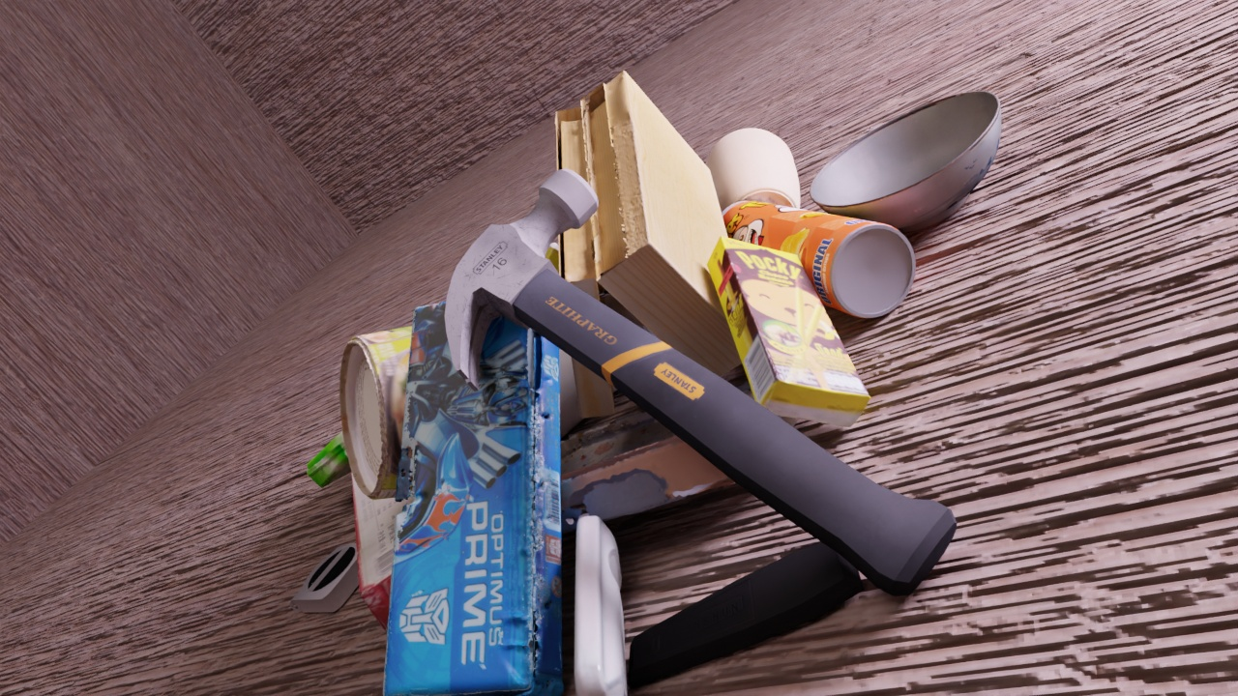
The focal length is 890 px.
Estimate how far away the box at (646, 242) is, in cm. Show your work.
Opposite edges: (622, 72), (728, 374)
Real size across the line of sight ≈ 24.3 cm
Size in the image = √((728 - 622)² + (374 - 72)²) = 320 px
Distance from the camera = focal length · real size / size in the image = 890 · 24.3 / 320 = 67.6 cm
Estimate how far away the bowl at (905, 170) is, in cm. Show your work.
Opposite edges: (813, 201), (1000, 108)
Real size across the line of sight ≈ 15.7 cm
Size in the image = √((1000 - 813)² + (201 - 108)²) = 209 px
Distance from the camera = focal length · real size / size in the image = 890 · 15.7 / 209 = 66.9 cm
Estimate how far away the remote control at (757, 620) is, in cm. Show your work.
Opposite edges: (627, 681), (848, 562)
Real size across the line of sight ≈ 12.0 cm
Size in the image = √((848 - 627)² + (681 - 562)²) = 251 px
Distance from the camera = focal length · real size / size in the image = 890 · 12.0 / 251 = 42.5 cm
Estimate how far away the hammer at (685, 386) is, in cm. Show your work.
Opposite edges: (491, 225), (897, 592)
Real size across the line of sight ≈ 28.5 cm
Size in the image = √((897 - 491)² + (592 - 225)²) = 547 px
Distance from the camera = focal length · real size / size in the image = 890 · 28.5 / 547 = 46.4 cm
